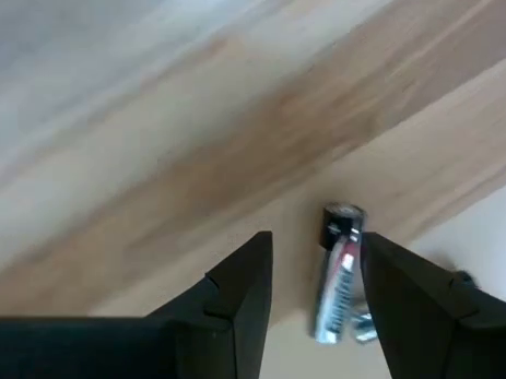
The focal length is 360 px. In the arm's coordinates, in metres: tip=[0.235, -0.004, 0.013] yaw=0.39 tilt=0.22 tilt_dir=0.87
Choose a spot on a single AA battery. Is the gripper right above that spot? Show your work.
Single AA battery: pixel (336, 274)
Spot straight below the gripper: (301, 231)
Offset right in the image: about 0.011 m
Offset up in the image: about -0.014 m
Image right, in the arm's axes = (cos(yaw), sin(yaw)) = (cos(0.39), sin(0.39)) = (0.925, 0.380)
Image up, in the arm's axes = (-sin(yaw), cos(yaw)) = (-0.380, 0.925)
Move = offset right * image right + offset up * image up = 0.011 * (0.925, 0.380) + (-0.014) * (-0.380, 0.925) = (0.015, -0.009) m
New position = tip + move = (0.235, -0.004) + (0.015, -0.009) = (0.250, -0.013) m
Length of the move = sqrt(0.015^2 + (-0.009)^2) = 0.017 m
Lined up (within 0.02 m)? 0.017 < 0.02, so yes
